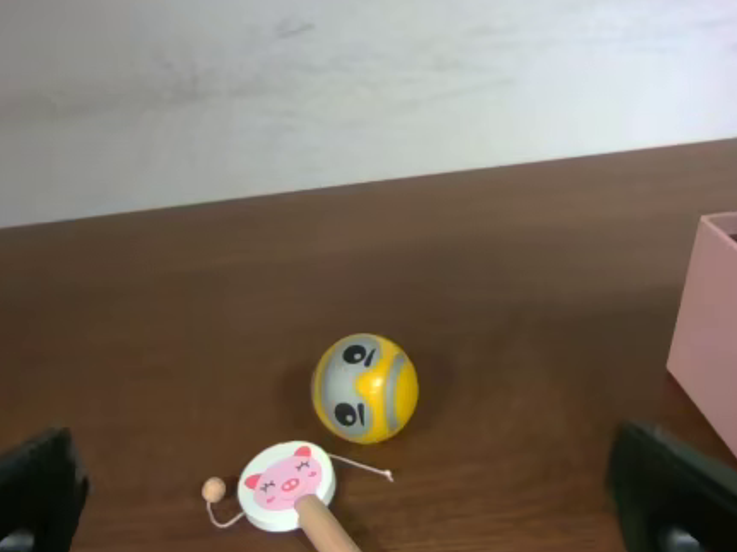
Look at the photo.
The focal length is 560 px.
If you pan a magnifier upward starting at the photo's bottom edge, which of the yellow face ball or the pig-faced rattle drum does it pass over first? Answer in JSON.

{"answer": "the pig-faced rattle drum"}

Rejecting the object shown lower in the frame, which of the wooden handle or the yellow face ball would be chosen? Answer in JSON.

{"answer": "the yellow face ball"}

